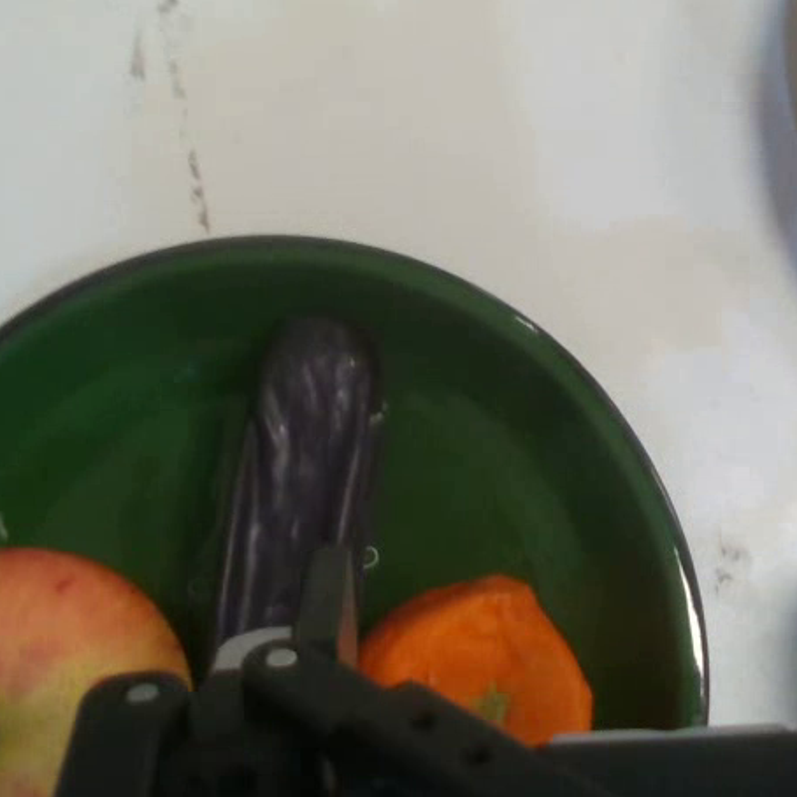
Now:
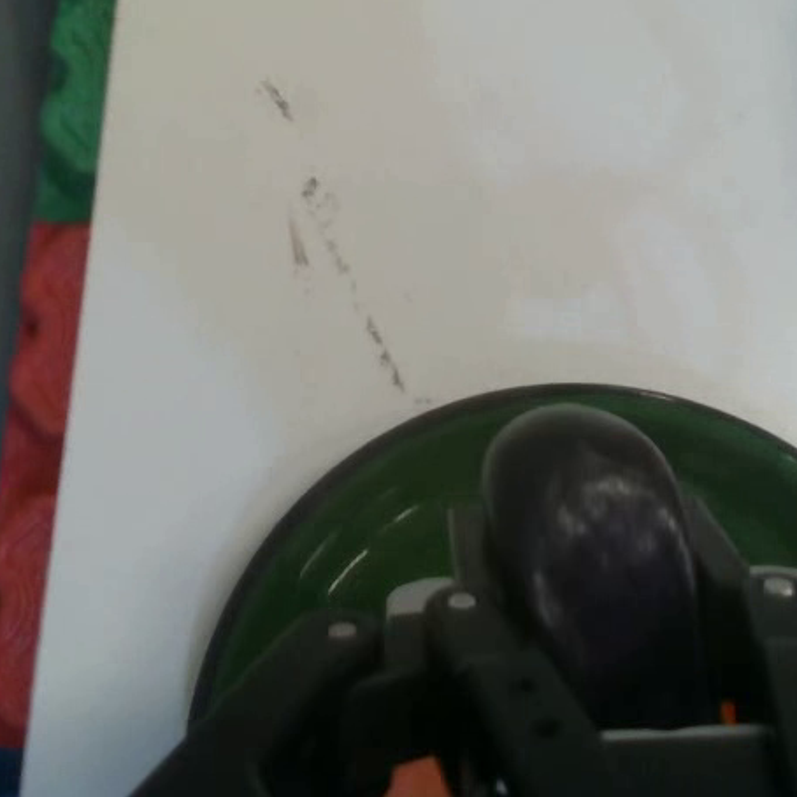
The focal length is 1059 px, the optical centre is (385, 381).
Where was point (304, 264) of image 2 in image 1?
[140, 77]
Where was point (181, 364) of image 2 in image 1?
out of view
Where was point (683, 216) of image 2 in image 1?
[537, 134]
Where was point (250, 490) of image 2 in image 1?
[12, 289]
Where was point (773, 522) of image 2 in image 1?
[537, 441]
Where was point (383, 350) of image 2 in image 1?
[198, 185]
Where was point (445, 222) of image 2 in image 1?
[297, 76]
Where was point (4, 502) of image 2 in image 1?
out of view
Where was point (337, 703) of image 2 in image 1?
moved
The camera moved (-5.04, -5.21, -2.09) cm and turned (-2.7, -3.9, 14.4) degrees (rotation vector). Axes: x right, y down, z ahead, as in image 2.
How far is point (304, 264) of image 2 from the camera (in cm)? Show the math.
In image 1: (140, 77)
Lens distortion: small
Corrected for the turn = (140, 77) rotated by (2.7, 3.9, -14.4) degrees = (138, 90)
Parallax in y = 90 - 264 = -174 px
Pixels from centre = 90 - 381 = -291 px
Depth = (focal length * move down - pixels from centre * move ahead) / parallax = (1059 * (-5.21) - (-291) * (-2.09)) / (-174) = (-5517.39 - 608.19) / (-174) = -6125.58 / (-174) = 35.2 cm
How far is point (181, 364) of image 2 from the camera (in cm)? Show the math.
In image 1: out of view, so can't triangulate
Depth by eye ≈ 35.4 cm
